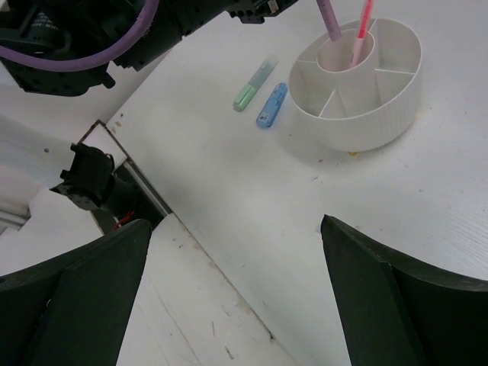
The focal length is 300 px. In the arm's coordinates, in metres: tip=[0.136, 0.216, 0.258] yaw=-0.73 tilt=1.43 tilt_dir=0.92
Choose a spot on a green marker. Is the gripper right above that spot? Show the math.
Green marker: pixel (248, 91)
Where the gripper would land: (341, 299)
Gap right in the picture ~ -0.097 m
Gap up in the picture ~ 0.347 m
Picture right, in the arm's axes = (cos(yaw), sin(yaw)) = (cos(-0.73), sin(-0.73)) = (0.745, -0.667)
Picture up, in the arm's axes = (-sin(yaw), cos(yaw)) = (0.667, 0.745)
Move = gap right * picture right + gap up * picture up = -0.097 * (0.745, -0.667) + 0.347 * (0.667, 0.745) = (0.159, 0.323) m
New position = tip + move = (0.136, 0.216) + (0.159, 0.323) = (0.295, 0.539) m
Length of the move = sqrt(0.159**2 + 0.323**2) = 0.360 m
Lined up (within 0.02 m)? 0.360 >= 0.02, so no
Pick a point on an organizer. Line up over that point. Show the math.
Organizer: pixel (353, 103)
Where the gripper would land: (341, 299)
Gap right in the picture ~ 0.064 m
Gap up in the picture ~ 0.200 m
Picture right, in the arm's axes = (cos(yaw), sin(yaw)) = (cos(-0.73), sin(-0.73)) = (0.745, -0.667)
Picture up, in the arm's axes = (-sin(yaw), cos(yaw)) = (0.667, 0.745)
Move = gap right * picture right + gap up * picture up = 0.064 * (0.745, -0.667) + 0.200 * (0.667, 0.745) = (0.181, 0.106) m
New position = tip + move = (0.136, 0.216) + (0.181, 0.106) = (0.317, 0.322) m
Length of the move = sqrt(0.181**2 + 0.106**2) = 0.210 m
Lined up before the move (within 0.02 m)? 0.210 >= 0.02, so no
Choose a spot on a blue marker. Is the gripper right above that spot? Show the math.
Blue marker: pixel (270, 110)
Where the gripper would land: (341, 299)
Gap right in the picture ~ -0.059 m
Gap up in the picture ~ 0.287 m
Picture right, in the arm's axes = (cos(yaw), sin(yaw)) = (cos(-0.73), sin(-0.73)) = (0.745, -0.667)
Picture up, in the arm's axes = (-sin(yaw), cos(yaw)) = (0.667, 0.745)
Move = gap right * picture right + gap up * picture up = -0.059 * (0.745, -0.667) + 0.287 * (0.667, 0.745) = (0.147, 0.253) m
New position = tip + move = (0.136, 0.216) + (0.147, 0.253) = (0.283, 0.469) m
Length of the move = sqrt(0.147**2 + 0.253**2) = 0.293 m
Lined up (within 0.02 m)? 0.293 >= 0.02, so no
